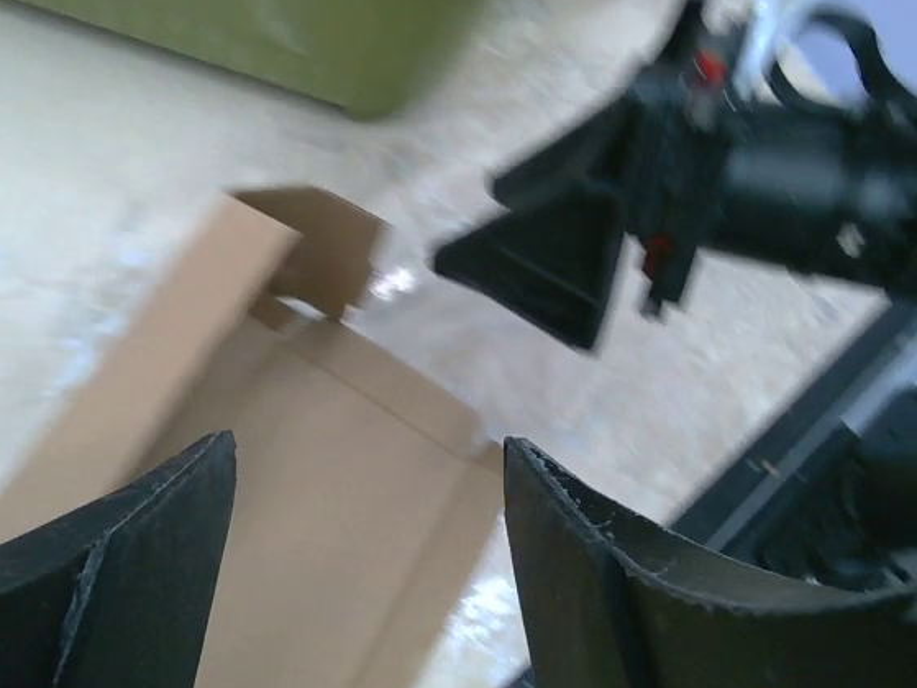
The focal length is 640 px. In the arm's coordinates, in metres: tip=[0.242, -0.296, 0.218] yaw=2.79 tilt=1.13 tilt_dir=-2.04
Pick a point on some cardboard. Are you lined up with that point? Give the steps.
Cardboard: at (368, 499)
Spot straight below the gripper: (281, 488)
Gap right in the image ≈ 0.048 m
Gap up in the image ≈ -0.005 m
Image right, in the arm's axes = (cos(yaw), sin(yaw)) = (cos(2.79), sin(2.79)) = (-0.939, 0.344)
Image up, in the arm's axes = (-sin(yaw), cos(yaw)) = (-0.344, -0.939)
Move = gap right · image right + gap up · image up = 0.048 · (-0.939, 0.344) + (-0.005) · (-0.344, -0.939) = (-0.043, 0.021) m
New position = tip + move = (0.242, -0.296) + (-0.043, 0.021) = (0.199, -0.275) m
Distance to move = √((-0.043)² + 0.021²) = 0.048 m
Lined up (within 0.02 m)? 0.048 ≥ 0.02, so no
